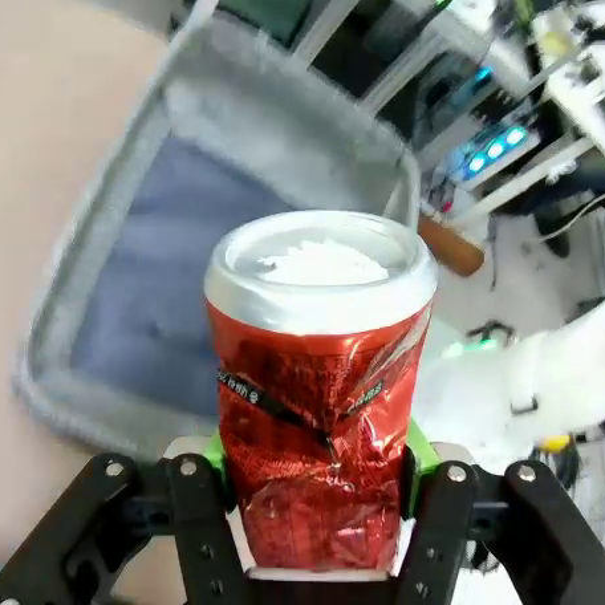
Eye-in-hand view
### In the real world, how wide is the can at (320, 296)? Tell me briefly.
45 mm

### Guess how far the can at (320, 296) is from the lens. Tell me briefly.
92 mm.

